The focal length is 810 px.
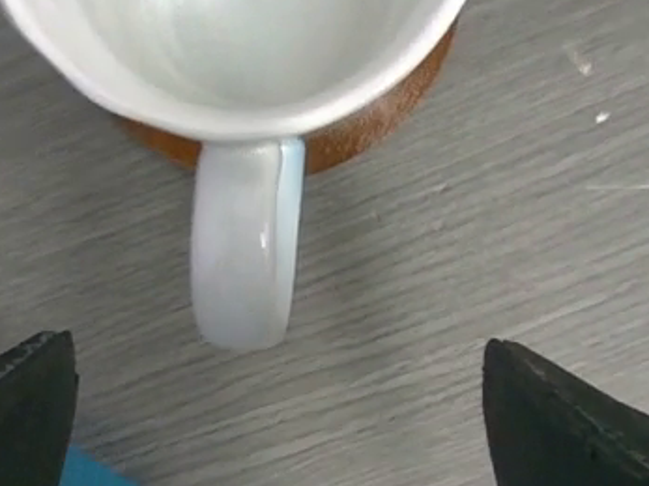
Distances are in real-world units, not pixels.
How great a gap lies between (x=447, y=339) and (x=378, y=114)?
0.221 ft

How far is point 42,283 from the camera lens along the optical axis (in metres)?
0.234

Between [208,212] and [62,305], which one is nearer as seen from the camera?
[208,212]

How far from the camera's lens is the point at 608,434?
96 millimetres

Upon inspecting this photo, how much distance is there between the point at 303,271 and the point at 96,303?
0.203 feet

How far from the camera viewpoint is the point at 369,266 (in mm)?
233

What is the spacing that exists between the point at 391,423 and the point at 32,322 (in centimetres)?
11.0

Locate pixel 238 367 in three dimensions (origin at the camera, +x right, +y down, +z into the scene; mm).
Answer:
(-26, 37, 236)

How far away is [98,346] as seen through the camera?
236mm

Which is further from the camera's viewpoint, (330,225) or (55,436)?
(330,225)

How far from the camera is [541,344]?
0.235 meters

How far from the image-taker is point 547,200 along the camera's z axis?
0.759ft

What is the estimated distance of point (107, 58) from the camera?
5.49 inches

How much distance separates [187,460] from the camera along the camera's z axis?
23.9 centimetres

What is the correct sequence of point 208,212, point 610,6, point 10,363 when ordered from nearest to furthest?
point 10,363
point 208,212
point 610,6

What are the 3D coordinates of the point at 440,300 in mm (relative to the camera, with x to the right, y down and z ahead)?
(33, 16, 234)

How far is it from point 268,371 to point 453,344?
0.054 metres

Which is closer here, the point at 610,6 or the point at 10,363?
the point at 10,363

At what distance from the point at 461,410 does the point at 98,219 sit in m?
0.119

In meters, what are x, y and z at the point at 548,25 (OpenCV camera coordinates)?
(0.062, -0.060, 0.227)

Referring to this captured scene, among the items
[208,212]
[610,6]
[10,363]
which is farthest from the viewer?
[610,6]

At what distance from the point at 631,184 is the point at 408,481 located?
4.20 inches

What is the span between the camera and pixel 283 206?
5.75 inches
